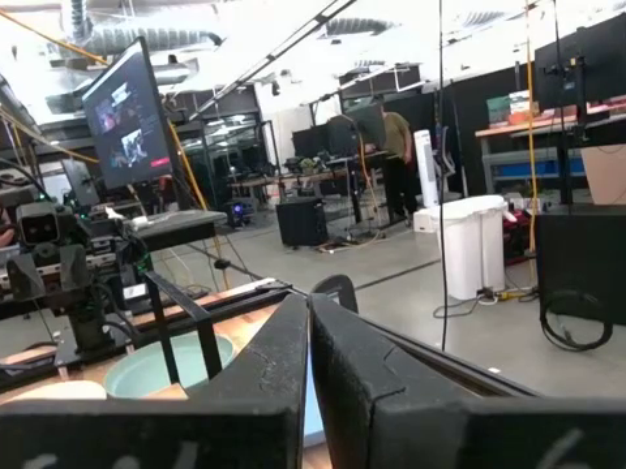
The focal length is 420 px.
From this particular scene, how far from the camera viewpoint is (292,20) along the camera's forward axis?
414.2cm

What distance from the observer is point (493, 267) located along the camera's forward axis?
254.6 cm

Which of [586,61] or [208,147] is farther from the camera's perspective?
[208,147]

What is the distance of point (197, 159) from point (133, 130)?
3.557m

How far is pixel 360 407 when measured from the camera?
0.216 feet

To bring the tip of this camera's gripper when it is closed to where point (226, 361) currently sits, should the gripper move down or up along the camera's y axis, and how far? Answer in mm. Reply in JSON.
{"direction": "down", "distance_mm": 159}

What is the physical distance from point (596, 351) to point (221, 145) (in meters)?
3.917

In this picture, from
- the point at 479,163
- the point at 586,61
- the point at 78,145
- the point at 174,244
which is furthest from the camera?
the point at 78,145

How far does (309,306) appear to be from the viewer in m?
0.105

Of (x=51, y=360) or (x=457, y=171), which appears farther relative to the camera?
(x=457, y=171)

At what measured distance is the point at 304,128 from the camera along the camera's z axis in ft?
16.046

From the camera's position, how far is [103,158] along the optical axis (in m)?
1.420

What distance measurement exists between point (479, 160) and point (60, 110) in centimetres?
419.8

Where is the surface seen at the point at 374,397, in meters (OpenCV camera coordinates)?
(0.009, 0.024, 0.063)

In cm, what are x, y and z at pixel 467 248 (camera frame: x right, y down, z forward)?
(85.5, 7.7, 246.2)

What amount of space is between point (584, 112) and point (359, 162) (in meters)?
1.865

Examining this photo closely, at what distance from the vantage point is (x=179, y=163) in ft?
3.782

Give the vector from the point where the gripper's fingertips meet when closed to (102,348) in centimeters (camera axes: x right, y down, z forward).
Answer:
(-34.0, 16.5, 54.2)

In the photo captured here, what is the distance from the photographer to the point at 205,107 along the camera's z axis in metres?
4.620

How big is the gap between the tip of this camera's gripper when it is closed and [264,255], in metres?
3.744

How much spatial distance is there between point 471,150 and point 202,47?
2606mm

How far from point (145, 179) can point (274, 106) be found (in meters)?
3.792

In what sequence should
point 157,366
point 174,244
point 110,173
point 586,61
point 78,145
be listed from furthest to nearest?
point 78,145 → point 586,61 → point 110,173 → point 174,244 → point 157,366

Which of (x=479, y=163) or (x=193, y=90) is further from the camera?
(x=193, y=90)

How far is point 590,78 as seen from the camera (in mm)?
2406

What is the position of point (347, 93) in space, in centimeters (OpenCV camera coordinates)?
(37.5, -158.9, 482.7)

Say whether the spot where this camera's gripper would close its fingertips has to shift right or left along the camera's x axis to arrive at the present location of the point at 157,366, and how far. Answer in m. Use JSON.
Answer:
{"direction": "left", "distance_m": 0.225}
